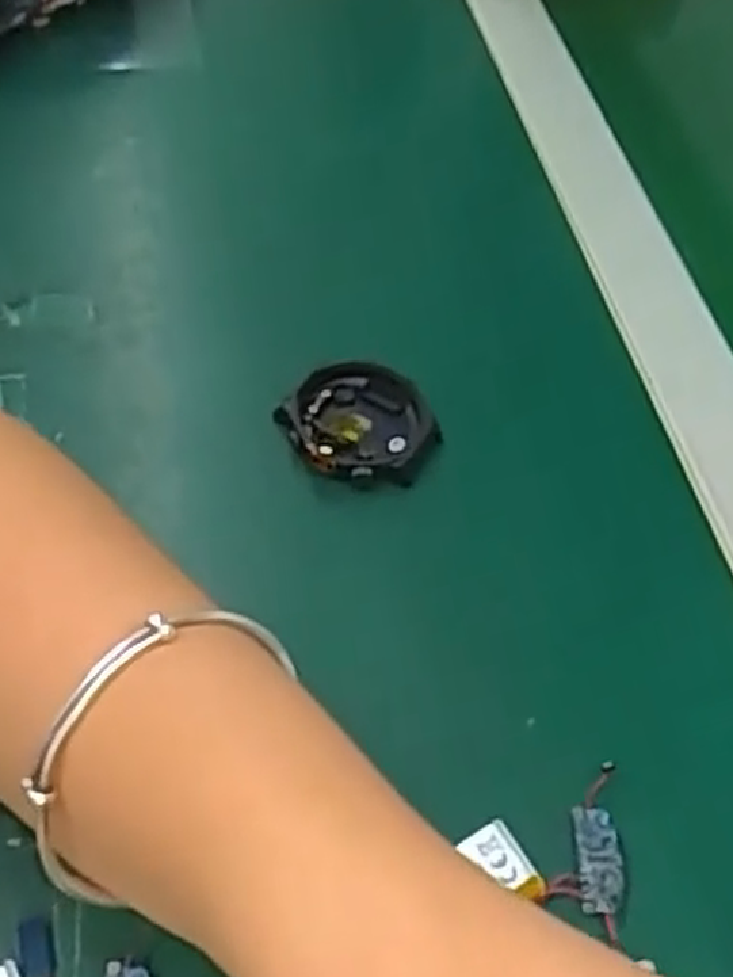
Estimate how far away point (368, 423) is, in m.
0.381
